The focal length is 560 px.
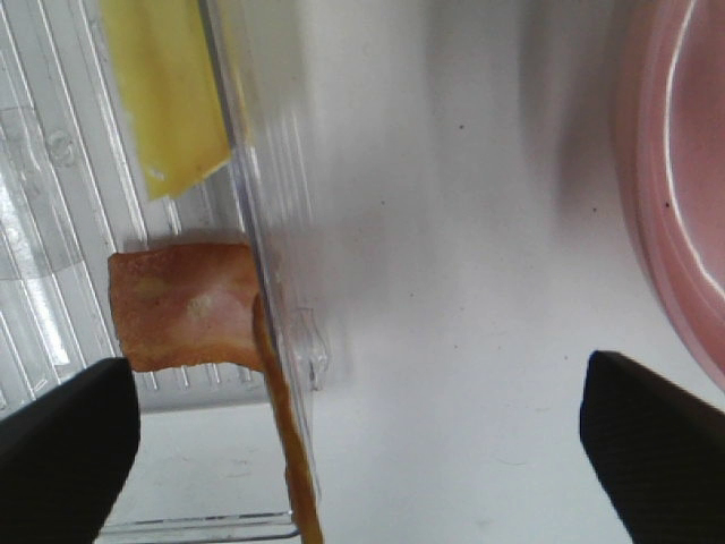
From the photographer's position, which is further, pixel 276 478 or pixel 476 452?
pixel 476 452

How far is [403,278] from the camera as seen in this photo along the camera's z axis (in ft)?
0.583

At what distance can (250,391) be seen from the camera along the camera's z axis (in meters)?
0.194

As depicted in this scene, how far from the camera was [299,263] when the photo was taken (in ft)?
0.578

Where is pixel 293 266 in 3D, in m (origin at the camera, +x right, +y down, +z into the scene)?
(-0.021, 0.006, 0.176)

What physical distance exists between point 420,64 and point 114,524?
0.505ft

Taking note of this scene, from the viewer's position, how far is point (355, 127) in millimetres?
161

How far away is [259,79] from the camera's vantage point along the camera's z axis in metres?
0.157

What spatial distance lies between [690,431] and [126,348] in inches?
6.15

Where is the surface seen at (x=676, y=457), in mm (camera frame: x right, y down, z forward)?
(51, 34, 91)

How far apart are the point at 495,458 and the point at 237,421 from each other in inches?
3.66

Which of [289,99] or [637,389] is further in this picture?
[289,99]

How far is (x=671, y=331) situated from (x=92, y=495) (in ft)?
0.554

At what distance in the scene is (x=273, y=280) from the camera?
0.177 metres

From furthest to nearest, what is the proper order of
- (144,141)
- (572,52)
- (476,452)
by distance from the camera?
(476,452) → (572,52) → (144,141)

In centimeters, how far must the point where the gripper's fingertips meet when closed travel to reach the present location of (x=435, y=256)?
6.5

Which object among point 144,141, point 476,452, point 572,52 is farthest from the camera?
point 476,452

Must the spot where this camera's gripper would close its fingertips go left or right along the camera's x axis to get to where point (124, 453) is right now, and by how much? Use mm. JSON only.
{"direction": "left", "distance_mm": 47}

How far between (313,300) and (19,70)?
0.107 m

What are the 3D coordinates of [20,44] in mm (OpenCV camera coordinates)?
(-93, -56, 155)

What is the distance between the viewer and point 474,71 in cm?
15.5

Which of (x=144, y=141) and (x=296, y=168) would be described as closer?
(x=144, y=141)

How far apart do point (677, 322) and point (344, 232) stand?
9.6 cm

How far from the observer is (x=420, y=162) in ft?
0.539

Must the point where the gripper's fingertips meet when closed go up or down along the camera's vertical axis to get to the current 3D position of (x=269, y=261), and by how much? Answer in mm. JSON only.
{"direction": "up", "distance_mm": 27}

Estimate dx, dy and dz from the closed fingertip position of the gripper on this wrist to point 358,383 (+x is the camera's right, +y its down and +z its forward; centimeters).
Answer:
(-0.1, 1.5, 7.1)

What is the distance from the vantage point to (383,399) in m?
0.194
